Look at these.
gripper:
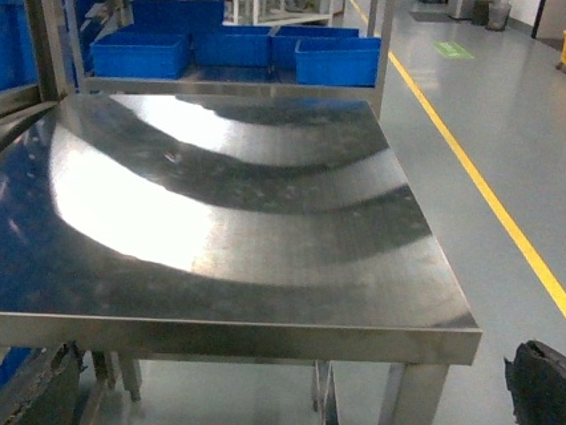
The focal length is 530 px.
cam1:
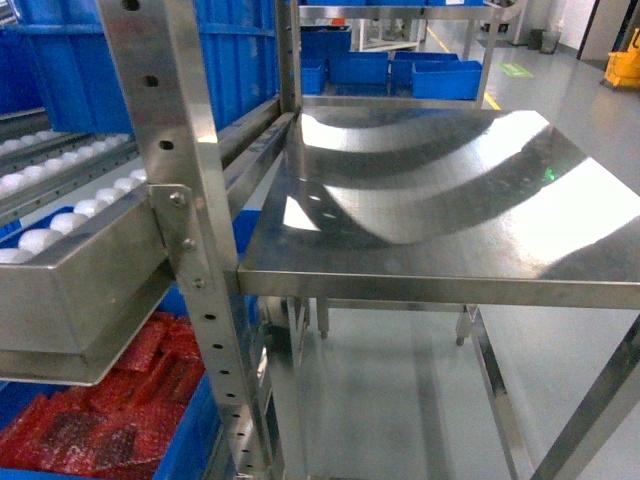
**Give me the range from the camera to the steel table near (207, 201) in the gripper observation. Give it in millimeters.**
About 613 mm

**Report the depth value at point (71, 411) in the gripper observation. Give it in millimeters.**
About 93 mm

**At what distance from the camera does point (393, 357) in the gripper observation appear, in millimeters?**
About 430 mm

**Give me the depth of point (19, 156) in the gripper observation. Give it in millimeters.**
About 707 mm

